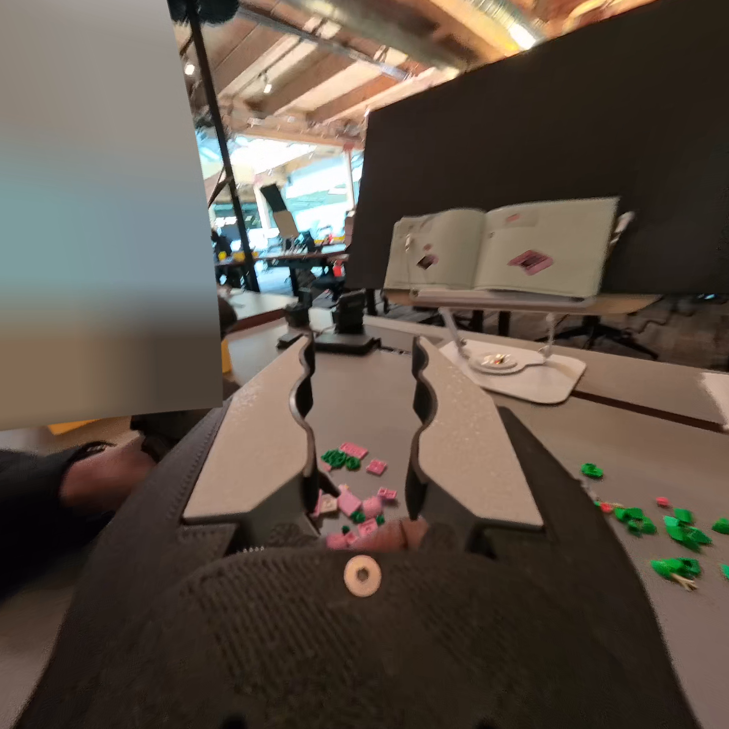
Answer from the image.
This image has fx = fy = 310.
1. For this image, determine the depth of the spot at pixel (608, 214). Reply in plain English.
The spot at pixel (608, 214) lies at roughly 32 centimeters from the camera.
2. Need to know how much deeper the spot at pixel (542, 260) is than the spot at pixel (471, 550). Reply in plain English.
The camera's distance to the spot at pixel (542, 260) is greater than its distance to the spot at pixel (471, 550) by 28 centimeters.
3. The spot at pixel (471, 550) to the spot at pixel (723, 452), how far? Reply in plain English.
A straight line from the spot at pixel (471, 550) to the spot at pixel (723, 452) would be 40 centimeters long.
